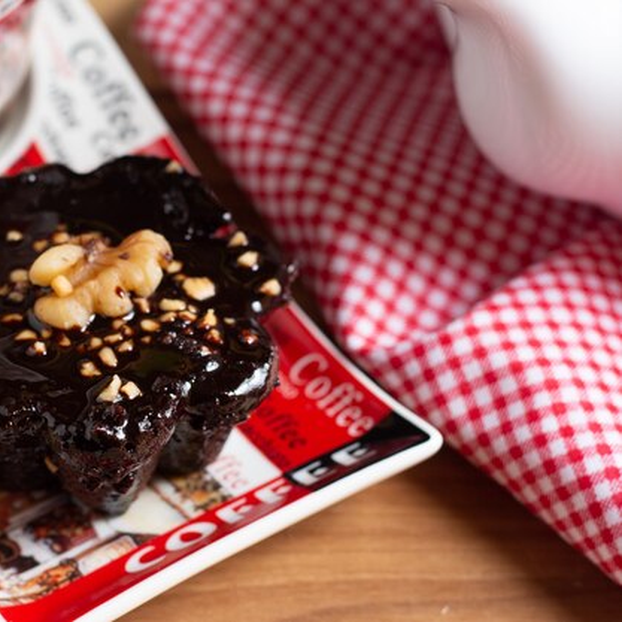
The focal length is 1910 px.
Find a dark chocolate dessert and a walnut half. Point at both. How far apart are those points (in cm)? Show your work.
Dark chocolate dessert: at (93, 327), depth ≈ 37.5 cm
Walnut half: at (97, 278), depth ≈ 37.7 cm
Gap across the image ≈ 1.0 cm
Depth gap = 37.7 - 37.5 = 0.2 cm
Total distance = sqrt(gap across the image^2 + depth gap^2) = sqrt(1.0^2 + 0.2^2) = 1.0 cm
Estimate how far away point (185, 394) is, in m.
0.367
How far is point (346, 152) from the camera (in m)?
0.448
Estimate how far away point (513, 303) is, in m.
0.416
